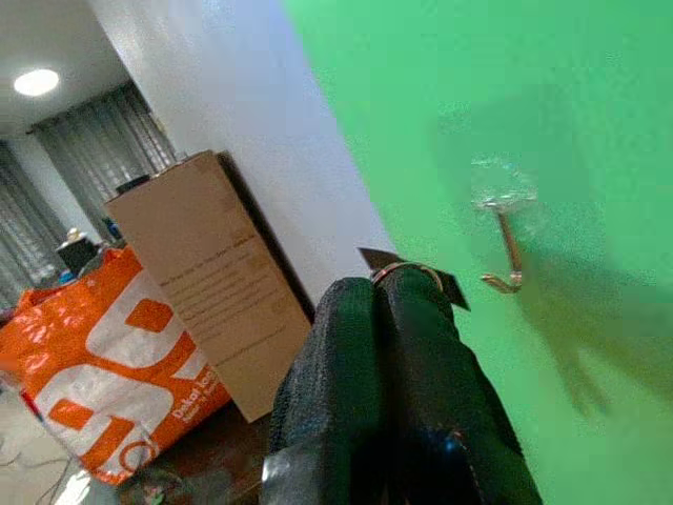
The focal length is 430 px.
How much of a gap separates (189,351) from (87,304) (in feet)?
0.553

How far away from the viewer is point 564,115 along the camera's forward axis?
0.268ft

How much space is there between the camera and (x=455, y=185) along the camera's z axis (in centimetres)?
12.4

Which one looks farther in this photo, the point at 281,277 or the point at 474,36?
the point at 281,277

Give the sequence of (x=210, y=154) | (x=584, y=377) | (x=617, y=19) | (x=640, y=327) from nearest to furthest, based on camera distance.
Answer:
(x=617, y=19) < (x=640, y=327) < (x=584, y=377) < (x=210, y=154)

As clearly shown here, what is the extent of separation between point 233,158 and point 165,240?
0.146m

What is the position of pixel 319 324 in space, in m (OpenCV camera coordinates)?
(-0.003, 0.013, 0.076)

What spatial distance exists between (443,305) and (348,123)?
113 millimetres

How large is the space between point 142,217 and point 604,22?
58.3cm

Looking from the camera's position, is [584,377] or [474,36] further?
[584,377]

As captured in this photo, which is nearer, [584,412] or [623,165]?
[623,165]

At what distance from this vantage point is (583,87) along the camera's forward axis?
2.99 inches

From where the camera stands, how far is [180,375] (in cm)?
68.4

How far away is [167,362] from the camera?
676 mm

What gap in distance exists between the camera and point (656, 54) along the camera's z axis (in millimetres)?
64

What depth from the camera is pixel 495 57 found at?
0.291 ft

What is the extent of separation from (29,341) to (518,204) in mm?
757

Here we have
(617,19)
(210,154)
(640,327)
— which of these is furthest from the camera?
(210,154)

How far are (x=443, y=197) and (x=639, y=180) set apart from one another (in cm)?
6.2

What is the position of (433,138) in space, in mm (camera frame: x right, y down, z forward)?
(29, -33, 123)

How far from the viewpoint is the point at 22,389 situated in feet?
2.189

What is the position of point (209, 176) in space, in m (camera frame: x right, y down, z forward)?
(-0.170, -0.102, 0.571)

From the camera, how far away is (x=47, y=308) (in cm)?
63.5
